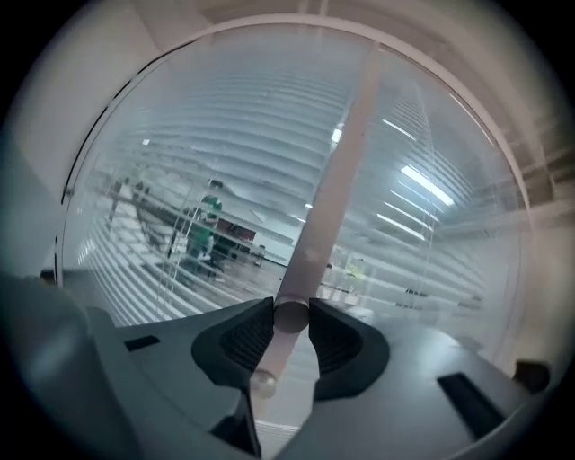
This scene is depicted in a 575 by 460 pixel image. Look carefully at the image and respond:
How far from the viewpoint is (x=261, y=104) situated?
0.547ft

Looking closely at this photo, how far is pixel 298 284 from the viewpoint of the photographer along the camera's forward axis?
4.26 inches

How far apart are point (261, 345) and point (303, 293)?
0.182ft

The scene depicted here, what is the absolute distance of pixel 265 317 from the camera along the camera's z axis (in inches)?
3.58

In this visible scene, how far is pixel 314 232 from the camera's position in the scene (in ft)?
0.37

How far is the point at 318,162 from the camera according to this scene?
0.15 metres

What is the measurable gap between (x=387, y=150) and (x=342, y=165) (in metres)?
0.11

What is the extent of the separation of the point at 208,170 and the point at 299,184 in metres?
0.13

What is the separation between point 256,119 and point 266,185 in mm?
111

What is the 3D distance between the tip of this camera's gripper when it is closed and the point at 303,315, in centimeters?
2.5

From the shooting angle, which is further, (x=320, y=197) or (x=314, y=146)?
(x=314, y=146)

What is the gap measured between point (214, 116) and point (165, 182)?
0.451ft

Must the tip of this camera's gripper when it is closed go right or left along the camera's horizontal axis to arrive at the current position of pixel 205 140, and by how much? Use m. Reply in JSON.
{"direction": "left", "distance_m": 0.121}

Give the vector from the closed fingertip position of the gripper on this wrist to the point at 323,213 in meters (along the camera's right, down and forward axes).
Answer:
(0.036, -0.067, 0.005)

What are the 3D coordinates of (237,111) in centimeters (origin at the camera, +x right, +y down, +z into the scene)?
(-8.3, -19.1, 17.0)

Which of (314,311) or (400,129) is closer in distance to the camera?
(314,311)

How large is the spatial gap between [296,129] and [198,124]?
6.75 inches

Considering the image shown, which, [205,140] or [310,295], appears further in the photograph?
[205,140]

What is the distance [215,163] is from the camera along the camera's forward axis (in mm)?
162

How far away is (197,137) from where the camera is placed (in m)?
0.17

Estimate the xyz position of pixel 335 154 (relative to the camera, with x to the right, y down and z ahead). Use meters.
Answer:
(0.043, -0.070, 0.113)

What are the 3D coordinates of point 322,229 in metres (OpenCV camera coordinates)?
(0.028, -0.001, 0.111)

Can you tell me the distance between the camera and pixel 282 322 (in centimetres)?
9.7

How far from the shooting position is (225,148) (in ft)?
0.53
